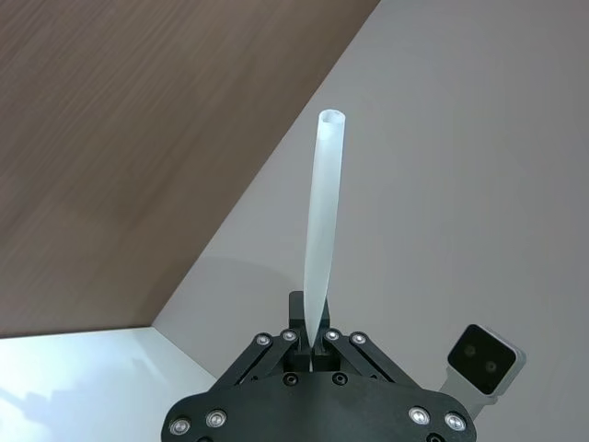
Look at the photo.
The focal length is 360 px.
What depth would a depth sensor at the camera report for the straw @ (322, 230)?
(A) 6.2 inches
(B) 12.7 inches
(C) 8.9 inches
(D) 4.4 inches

A

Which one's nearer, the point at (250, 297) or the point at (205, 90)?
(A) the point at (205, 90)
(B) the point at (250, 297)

A

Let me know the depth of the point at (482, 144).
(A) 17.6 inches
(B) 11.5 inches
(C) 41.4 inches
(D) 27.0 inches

D

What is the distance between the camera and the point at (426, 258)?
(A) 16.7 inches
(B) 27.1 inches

B

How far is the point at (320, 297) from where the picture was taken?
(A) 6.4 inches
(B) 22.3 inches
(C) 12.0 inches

A

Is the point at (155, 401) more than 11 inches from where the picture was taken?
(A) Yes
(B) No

A

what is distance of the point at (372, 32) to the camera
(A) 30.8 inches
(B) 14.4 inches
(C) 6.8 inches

A

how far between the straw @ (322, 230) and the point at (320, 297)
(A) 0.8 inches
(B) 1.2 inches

B

